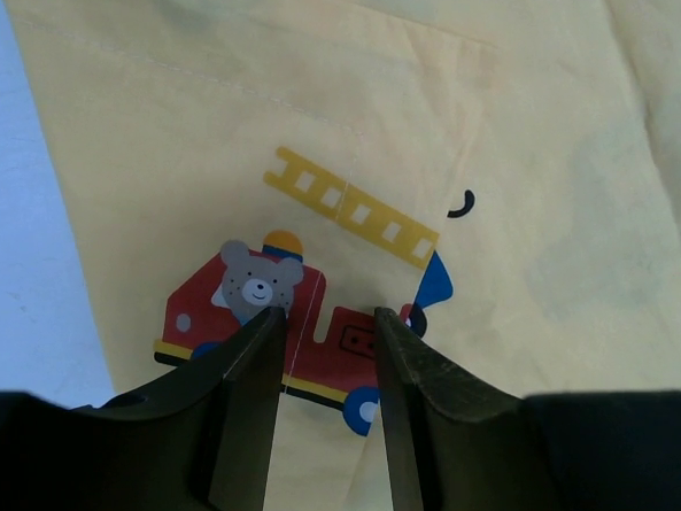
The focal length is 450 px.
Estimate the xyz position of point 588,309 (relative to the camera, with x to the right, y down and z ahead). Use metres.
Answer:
(0.078, 0.017, 0.139)

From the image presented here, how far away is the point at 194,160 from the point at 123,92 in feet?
0.094

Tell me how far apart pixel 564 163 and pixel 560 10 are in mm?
40

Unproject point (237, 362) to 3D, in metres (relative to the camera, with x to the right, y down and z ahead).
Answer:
(-0.022, 0.023, 0.095)

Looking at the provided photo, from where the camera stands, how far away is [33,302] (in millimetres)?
156

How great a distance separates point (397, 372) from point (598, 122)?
93 millimetres

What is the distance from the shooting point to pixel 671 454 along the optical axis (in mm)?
30

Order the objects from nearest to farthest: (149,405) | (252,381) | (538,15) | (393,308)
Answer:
(149,405) → (252,381) → (538,15) → (393,308)

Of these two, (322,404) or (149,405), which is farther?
(322,404)

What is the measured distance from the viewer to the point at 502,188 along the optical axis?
132 millimetres

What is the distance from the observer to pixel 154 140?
13.8 centimetres

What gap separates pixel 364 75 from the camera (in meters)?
0.128

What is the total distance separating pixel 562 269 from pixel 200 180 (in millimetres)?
115

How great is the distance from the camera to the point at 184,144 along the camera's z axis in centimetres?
13.8

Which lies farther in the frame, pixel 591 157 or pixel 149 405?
pixel 591 157

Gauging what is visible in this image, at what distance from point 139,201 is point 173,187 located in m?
0.013

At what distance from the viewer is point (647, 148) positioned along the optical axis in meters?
0.126

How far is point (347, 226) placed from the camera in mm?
139

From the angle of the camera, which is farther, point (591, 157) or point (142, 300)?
point (142, 300)

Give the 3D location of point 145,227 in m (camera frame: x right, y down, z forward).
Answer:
(-0.063, -0.009, 0.146)

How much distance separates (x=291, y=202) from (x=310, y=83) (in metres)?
0.035

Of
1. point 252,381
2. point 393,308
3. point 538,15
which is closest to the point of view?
point 252,381

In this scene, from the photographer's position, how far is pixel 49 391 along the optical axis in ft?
0.542
